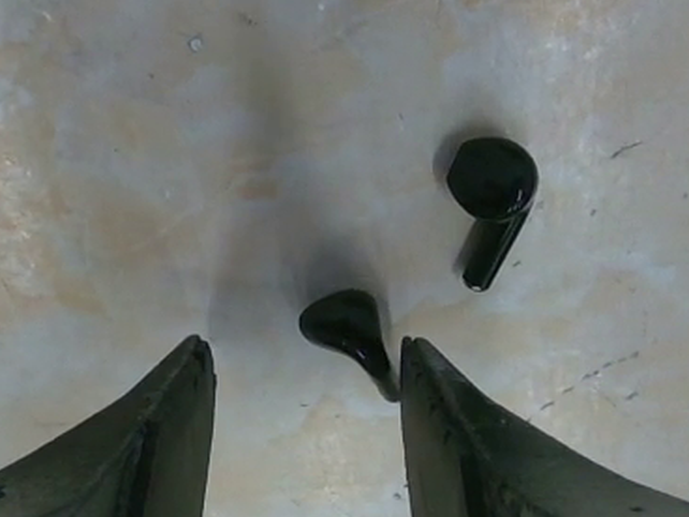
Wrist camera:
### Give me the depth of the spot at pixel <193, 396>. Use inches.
Approximately 4.9 in.

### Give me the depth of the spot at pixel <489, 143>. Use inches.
Approximately 5.4 in.

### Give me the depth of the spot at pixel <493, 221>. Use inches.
Approximately 5.6 in.

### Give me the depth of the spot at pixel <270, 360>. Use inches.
Approximately 6.3 in.

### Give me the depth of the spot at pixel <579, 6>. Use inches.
Approximately 5.1 in.

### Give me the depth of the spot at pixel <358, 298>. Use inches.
Approximately 5.8 in.

